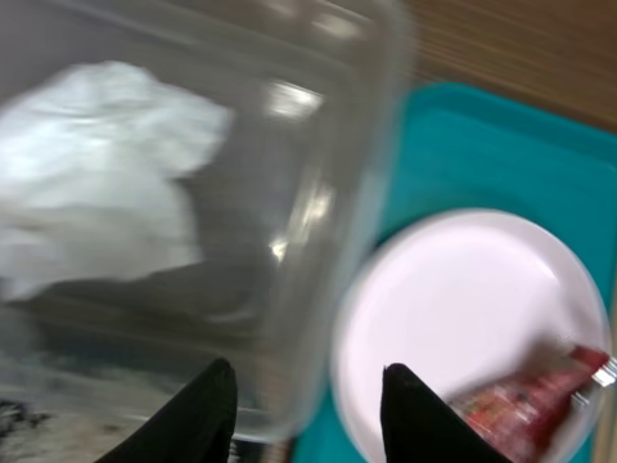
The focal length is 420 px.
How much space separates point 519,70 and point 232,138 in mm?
208

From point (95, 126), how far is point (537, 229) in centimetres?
27.5

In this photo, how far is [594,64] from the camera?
303mm

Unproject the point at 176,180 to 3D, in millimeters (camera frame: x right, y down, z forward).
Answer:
(-75, -29, 238)

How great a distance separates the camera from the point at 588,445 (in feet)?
0.988

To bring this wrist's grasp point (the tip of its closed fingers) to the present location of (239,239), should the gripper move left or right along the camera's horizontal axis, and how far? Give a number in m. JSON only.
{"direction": "left", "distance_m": 0.042}

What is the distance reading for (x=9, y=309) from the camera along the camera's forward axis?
235 millimetres

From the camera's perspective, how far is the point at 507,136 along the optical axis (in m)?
0.288

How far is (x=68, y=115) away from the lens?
23.7 centimetres

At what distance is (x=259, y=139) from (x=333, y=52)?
0.075m

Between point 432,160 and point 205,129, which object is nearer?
point 205,129

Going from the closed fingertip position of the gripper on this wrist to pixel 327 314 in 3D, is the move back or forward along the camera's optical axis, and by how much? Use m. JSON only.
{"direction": "forward", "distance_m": 0.168}

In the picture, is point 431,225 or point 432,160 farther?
point 432,160

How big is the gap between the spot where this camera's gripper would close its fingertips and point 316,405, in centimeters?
18.9

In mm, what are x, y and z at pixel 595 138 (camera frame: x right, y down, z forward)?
(199, -65, 286)

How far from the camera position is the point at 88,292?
0.783ft

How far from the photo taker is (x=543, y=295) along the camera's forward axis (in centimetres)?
28.8

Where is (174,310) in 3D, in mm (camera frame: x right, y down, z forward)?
(-81, 48, 251)

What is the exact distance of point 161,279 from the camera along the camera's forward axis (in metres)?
0.247

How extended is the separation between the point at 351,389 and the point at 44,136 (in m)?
0.235

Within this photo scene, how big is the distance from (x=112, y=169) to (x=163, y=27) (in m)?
0.089

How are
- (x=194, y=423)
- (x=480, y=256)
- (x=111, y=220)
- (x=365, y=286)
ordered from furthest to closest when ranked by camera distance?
(x=480, y=256) → (x=365, y=286) → (x=111, y=220) → (x=194, y=423)

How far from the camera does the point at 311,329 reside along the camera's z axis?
10.48 inches

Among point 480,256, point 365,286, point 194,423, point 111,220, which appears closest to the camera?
point 194,423

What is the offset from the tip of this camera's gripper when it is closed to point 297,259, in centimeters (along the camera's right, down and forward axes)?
(-0.7, -1.7, 16.9)

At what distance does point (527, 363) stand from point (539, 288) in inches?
2.08

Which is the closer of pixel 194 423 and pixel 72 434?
pixel 194 423
